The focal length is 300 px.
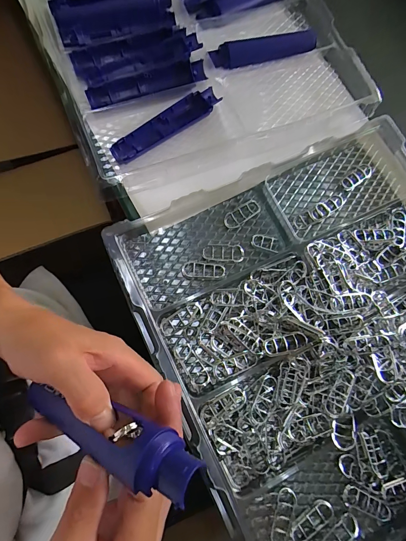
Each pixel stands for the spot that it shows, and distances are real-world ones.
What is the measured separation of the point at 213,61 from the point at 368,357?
18.35 inches

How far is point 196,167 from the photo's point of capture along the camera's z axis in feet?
1.354

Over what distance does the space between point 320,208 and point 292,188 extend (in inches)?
1.84

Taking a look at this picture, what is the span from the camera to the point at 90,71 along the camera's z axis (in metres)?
0.425

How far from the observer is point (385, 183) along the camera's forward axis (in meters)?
0.438

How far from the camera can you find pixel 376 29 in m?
0.985

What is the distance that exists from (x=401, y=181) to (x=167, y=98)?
361 millimetres

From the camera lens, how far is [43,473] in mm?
290

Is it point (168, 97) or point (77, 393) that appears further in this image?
point (168, 97)

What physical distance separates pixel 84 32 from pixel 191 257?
365 mm

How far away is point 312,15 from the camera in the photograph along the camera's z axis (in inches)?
19.65

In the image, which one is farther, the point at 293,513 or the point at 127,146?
the point at 127,146

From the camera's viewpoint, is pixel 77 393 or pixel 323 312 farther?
pixel 323 312

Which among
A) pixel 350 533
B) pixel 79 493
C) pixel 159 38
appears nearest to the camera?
pixel 79 493

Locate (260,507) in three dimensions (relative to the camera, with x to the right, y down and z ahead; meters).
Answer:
(0.062, 0.255, 0.325)

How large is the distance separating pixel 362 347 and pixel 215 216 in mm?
236

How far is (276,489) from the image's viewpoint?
32.7 cm

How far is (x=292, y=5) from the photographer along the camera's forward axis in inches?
20.03

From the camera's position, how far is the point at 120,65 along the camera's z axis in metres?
0.433

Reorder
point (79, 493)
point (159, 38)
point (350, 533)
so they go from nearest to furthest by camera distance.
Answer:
point (79, 493) < point (350, 533) < point (159, 38)

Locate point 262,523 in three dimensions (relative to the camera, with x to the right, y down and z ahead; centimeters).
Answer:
(6.4, 27.0, 32.3)

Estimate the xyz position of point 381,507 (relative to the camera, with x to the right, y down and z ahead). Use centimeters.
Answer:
(19.5, 26.0, 33.1)

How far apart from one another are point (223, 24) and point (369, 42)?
835mm
